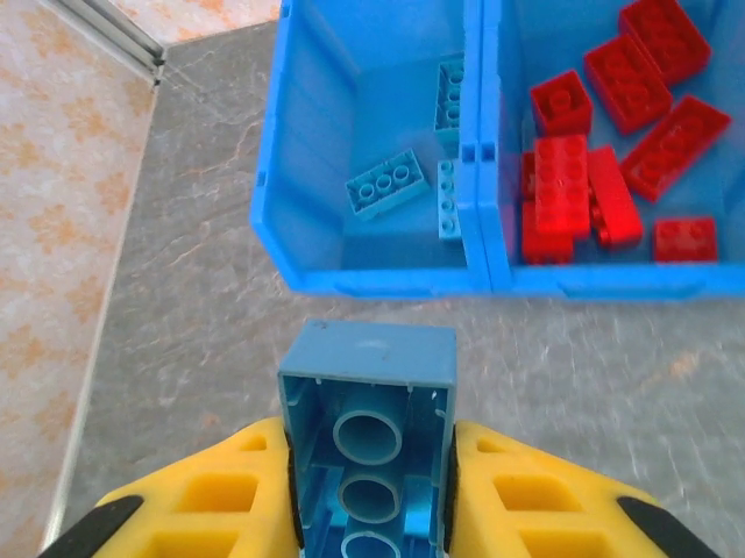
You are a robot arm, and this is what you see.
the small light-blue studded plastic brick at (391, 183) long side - 6 cm
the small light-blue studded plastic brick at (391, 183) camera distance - 37 cm
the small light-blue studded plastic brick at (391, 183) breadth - 4 cm
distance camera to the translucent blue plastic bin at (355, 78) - 43 cm
